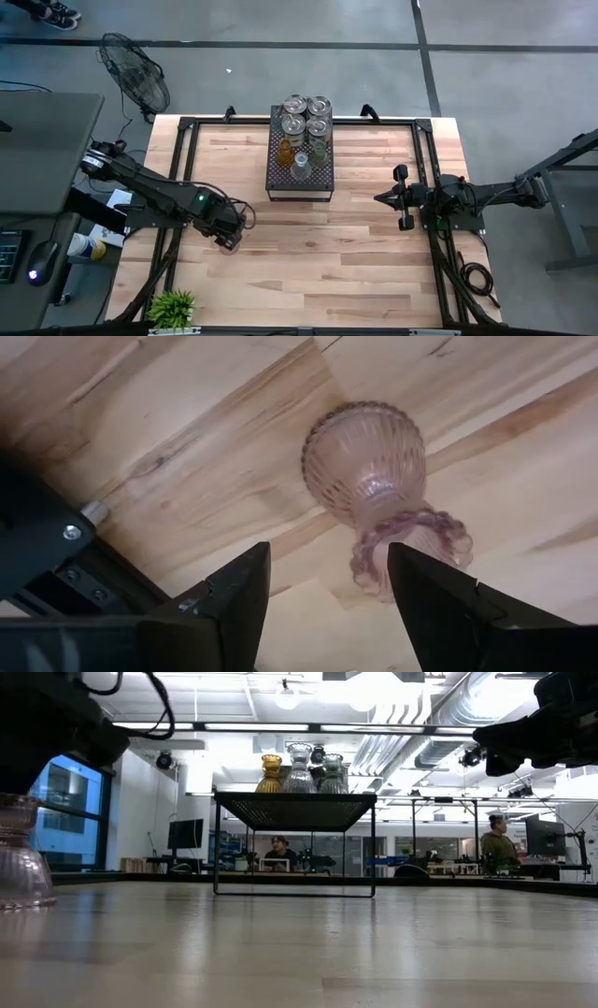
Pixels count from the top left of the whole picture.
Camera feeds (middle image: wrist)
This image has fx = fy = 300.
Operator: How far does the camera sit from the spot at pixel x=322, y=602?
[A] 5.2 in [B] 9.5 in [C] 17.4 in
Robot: [B]
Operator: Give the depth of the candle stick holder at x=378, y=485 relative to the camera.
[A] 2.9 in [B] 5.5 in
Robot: [B]
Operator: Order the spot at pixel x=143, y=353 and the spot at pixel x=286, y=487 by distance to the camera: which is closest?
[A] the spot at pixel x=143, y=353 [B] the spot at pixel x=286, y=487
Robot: [A]
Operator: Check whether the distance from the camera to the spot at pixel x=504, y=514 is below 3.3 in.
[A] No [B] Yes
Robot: [A]
